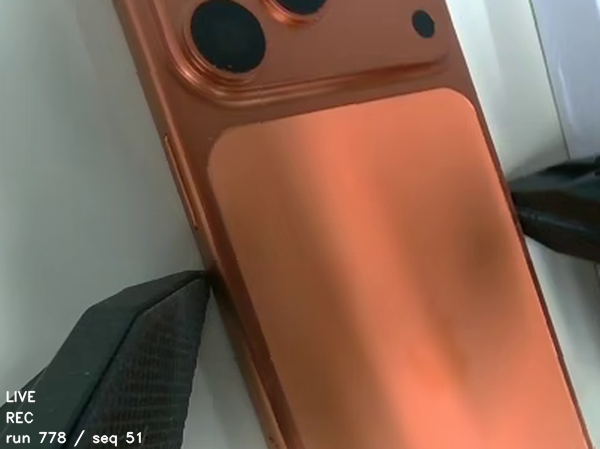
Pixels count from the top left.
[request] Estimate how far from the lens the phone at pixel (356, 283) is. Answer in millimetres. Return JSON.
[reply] {"estimate_mm": 102}
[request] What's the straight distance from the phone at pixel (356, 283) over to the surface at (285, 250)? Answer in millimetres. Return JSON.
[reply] {"estimate_mm": 15}
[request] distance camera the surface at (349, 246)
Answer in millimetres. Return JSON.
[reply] {"estimate_mm": 102}
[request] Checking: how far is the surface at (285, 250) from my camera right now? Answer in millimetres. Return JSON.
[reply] {"estimate_mm": 96}
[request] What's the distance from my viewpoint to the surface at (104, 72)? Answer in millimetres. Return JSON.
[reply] {"estimate_mm": 105}
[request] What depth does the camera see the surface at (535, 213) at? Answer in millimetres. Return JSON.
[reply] {"estimate_mm": 130}
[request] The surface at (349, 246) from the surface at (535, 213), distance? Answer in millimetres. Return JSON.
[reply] {"estimate_mm": 53}
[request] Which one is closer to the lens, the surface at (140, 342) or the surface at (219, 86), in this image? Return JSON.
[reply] {"estimate": "surface at (140, 342)"}
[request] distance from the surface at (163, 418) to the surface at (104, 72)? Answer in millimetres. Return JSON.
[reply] {"estimate_mm": 60}
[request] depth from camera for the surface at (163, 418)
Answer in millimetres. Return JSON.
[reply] {"estimate_mm": 79}
